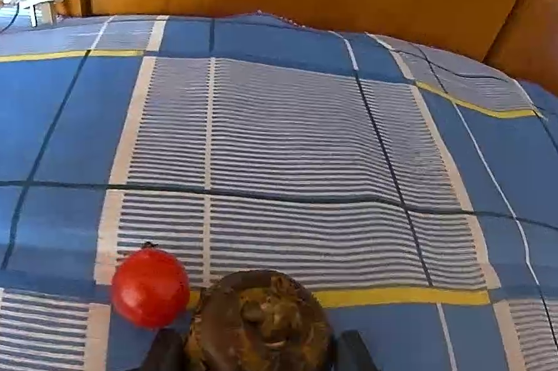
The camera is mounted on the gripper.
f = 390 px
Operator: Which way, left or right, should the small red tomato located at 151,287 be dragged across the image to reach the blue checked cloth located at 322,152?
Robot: Right.
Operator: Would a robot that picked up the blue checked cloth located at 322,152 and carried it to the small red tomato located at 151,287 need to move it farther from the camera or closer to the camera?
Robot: Closer.
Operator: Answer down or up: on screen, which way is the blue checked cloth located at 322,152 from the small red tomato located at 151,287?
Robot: Up.
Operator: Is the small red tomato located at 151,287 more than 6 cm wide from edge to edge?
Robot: No.
